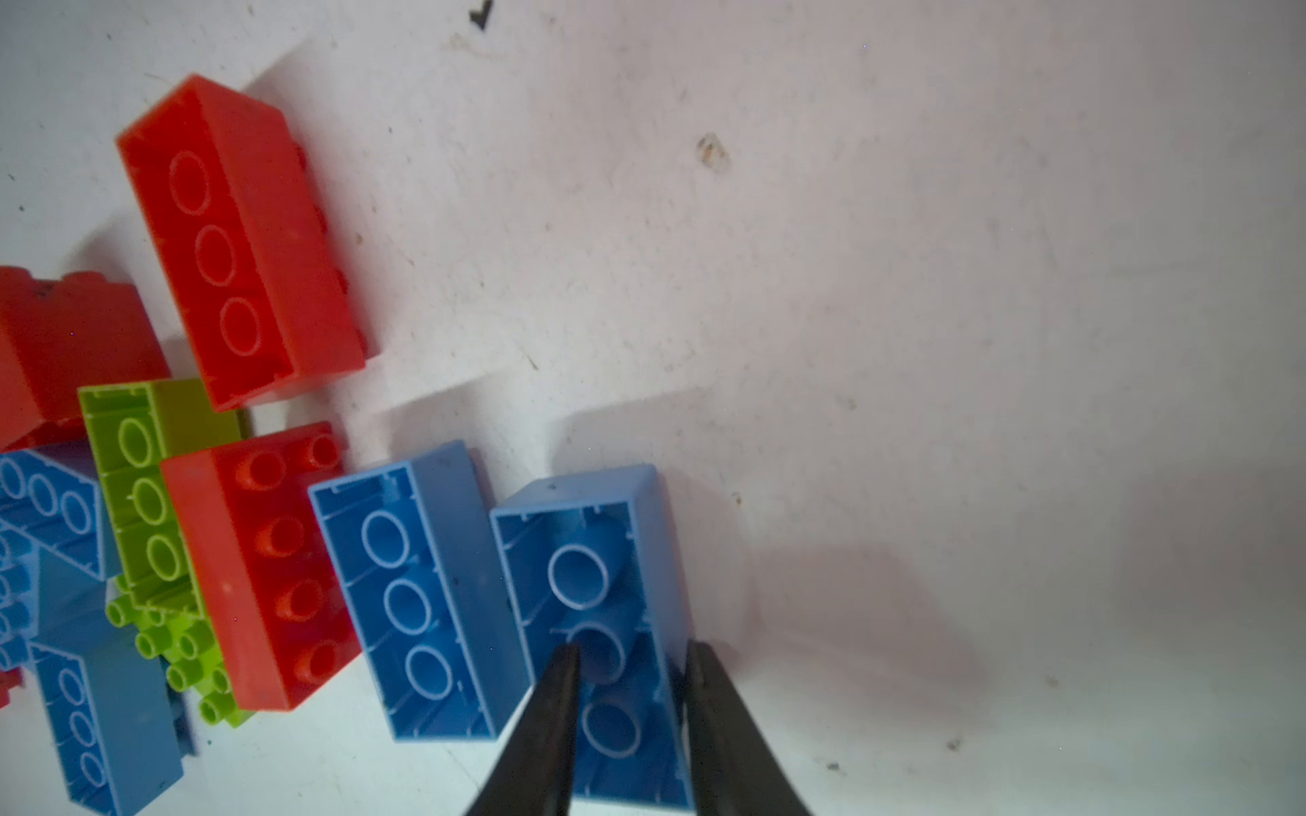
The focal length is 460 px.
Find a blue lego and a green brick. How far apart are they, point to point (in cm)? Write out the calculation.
Blue lego: pixel (401, 517), depth ≈ 10.4 cm
Green brick: pixel (156, 420), depth ≈ 12.1 cm
Offset across the image ≈ 7.5 cm
Depth offset = 12.1 - 10.4 = 1.7 cm
Distance = √(offset across the image² + depth offset²) = √(7.5² + 1.7²) = 7.7 cm
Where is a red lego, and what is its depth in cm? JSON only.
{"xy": [211, 154], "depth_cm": 10.5}
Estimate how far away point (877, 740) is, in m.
0.10
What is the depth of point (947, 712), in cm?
9.7
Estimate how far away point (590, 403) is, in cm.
10.9
